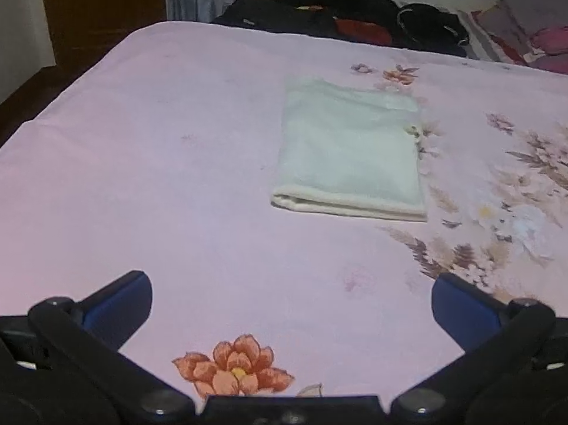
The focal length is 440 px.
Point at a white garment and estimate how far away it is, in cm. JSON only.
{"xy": [349, 159], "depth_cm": 51.7}
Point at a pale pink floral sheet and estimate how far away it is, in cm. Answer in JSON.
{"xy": [555, 183], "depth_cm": 55.6}
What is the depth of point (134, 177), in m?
0.508
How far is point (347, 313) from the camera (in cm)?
38.1
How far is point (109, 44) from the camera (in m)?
2.397
